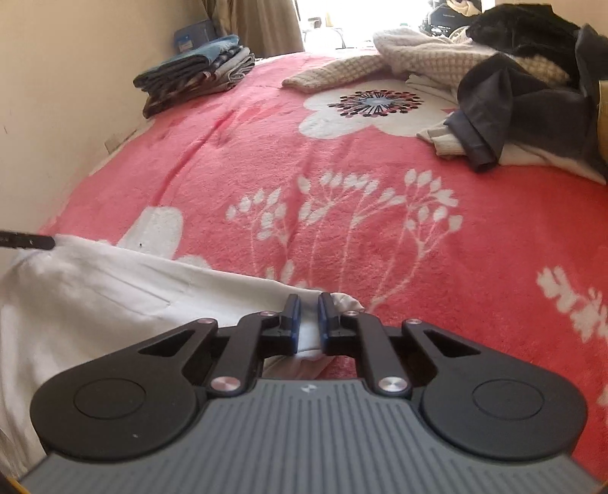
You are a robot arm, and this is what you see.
The camera's distance to pixel <323, 274> is greater than its distance to pixel <445, 366> by 12.1 cm.
The scene depth at pixel <155, 100> is 57.8 cm.
Ranking pixel <499, 192> and pixel <392, 352> by depth, the farther comes out as pixel <499, 192>.
The scene depth at pixel <244, 253> is 21.2 cm.
The picture puts pixel <293, 233> at a depth of 21.6 cm.
Taking depth into account, pixel <244, 253> and pixel <323, 274> are 6.6 cm apart.
